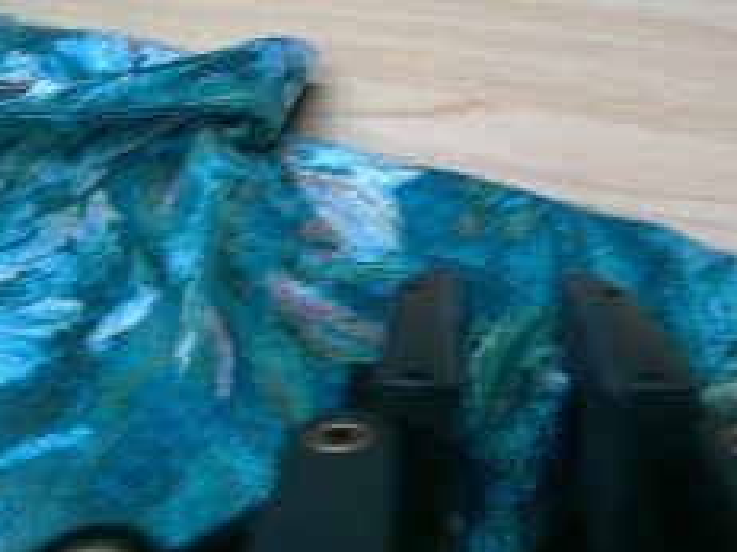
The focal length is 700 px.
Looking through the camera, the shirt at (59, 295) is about 5.4 inches away.
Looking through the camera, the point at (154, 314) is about 5.2 inches away.
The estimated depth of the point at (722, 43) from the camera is 6.5 inches.
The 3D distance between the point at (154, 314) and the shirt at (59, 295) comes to 0.8 inches.
